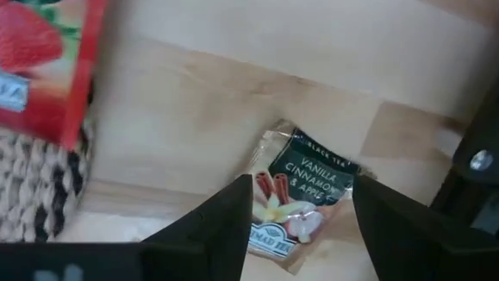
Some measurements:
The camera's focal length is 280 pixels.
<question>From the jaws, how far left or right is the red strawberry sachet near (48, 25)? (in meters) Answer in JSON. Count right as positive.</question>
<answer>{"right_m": -0.087}</answer>
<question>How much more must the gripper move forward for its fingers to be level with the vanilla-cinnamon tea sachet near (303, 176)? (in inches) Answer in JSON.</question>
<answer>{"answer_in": 0.8}</answer>
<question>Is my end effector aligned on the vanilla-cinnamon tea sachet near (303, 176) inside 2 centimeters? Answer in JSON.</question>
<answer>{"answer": true}</answer>
